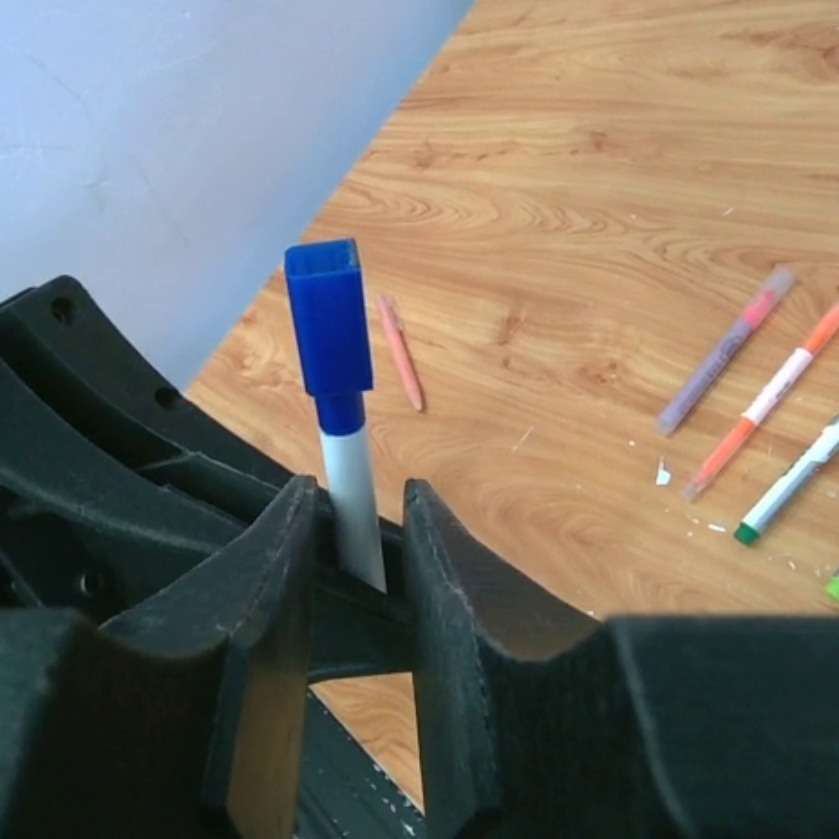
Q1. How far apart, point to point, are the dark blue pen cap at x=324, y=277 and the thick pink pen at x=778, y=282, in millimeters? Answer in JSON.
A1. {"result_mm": 386}

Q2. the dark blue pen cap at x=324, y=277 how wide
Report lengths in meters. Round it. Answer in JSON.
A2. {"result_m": 0.01}

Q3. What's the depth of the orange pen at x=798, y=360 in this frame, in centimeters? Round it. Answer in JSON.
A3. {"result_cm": 37}

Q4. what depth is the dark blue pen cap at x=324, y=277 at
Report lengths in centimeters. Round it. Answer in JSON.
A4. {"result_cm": 11}

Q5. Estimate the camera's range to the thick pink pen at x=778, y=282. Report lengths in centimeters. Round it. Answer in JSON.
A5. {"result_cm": 40}

